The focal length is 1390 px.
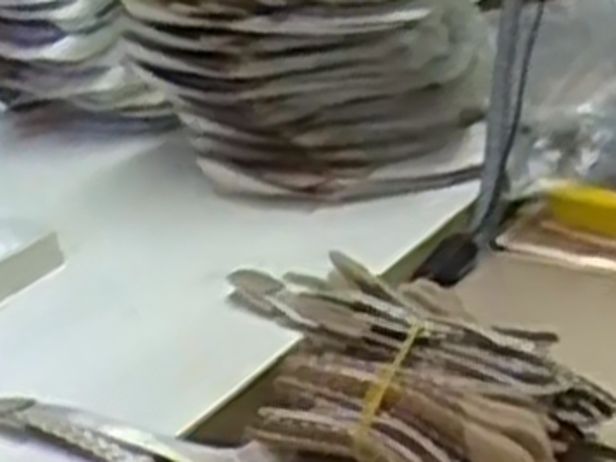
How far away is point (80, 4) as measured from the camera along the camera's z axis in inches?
43.90

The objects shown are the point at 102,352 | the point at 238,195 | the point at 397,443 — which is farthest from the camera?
the point at 238,195

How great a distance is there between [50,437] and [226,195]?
1.075 ft

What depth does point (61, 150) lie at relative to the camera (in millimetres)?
1180

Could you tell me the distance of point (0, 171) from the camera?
1144 mm

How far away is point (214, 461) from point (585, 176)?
395 mm

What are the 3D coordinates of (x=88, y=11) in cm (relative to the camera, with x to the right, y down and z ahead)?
(-17.7, -17.8, 111.6)

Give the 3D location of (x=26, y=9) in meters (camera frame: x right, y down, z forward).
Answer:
(-0.228, -0.180, 1.118)

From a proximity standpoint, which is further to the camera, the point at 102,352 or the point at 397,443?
the point at 102,352

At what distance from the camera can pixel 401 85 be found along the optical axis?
1.045 metres

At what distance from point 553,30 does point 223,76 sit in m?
0.255

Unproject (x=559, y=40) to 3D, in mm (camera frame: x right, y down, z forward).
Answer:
(190, -144, 1061)

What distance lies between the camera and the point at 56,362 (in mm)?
847

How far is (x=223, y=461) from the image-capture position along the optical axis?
0.759 meters

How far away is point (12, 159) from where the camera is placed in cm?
117.1

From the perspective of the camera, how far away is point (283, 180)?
41.24 inches

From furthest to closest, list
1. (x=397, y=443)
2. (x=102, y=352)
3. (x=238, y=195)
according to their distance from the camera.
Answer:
(x=238, y=195), (x=102, y=352), (x=397, y=443)

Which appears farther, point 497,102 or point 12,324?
point 497,102

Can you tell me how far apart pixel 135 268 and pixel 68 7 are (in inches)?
10.56

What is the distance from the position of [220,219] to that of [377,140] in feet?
0.460

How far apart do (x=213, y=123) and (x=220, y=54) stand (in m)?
0.083

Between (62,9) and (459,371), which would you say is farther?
(62,9)

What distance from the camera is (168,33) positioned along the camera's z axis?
3.340 ft
